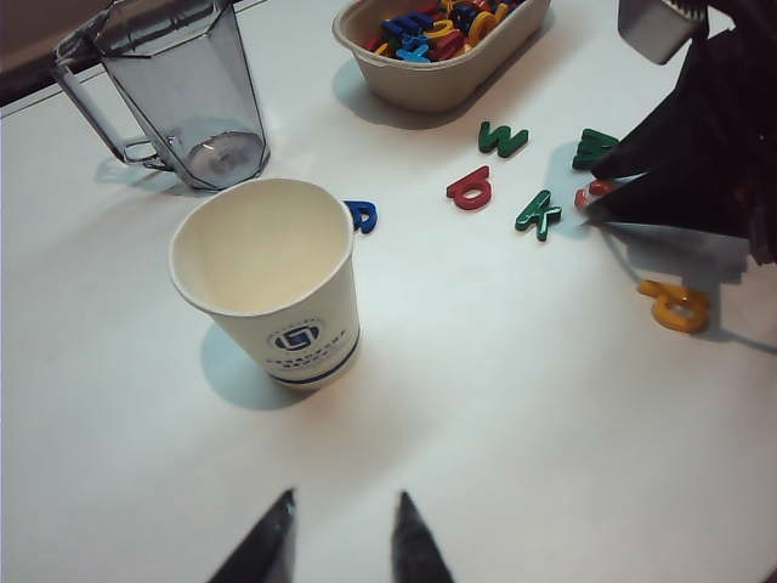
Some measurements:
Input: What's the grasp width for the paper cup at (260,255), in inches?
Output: 3.6
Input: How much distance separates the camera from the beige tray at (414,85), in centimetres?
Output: 35.8
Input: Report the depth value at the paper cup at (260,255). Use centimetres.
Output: 26.2
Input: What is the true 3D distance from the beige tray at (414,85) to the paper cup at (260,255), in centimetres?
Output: 16.9
